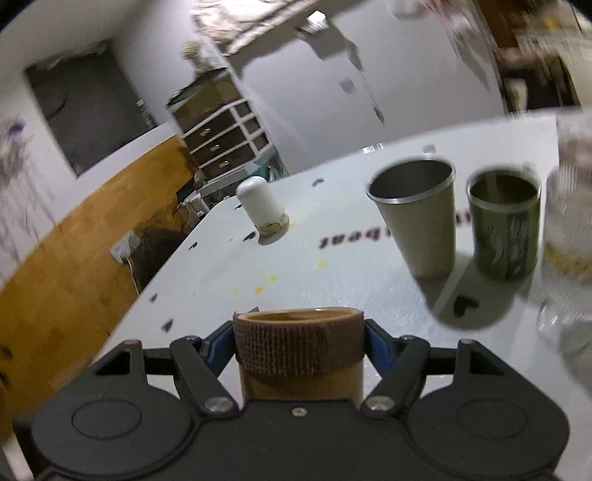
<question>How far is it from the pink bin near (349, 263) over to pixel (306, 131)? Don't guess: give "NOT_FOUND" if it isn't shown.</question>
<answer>NOT_FOUND</answer>
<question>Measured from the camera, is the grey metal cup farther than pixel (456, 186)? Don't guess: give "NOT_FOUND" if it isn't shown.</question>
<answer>no</answer>
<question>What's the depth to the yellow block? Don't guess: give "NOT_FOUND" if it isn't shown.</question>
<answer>NOT_FOUND</answer>
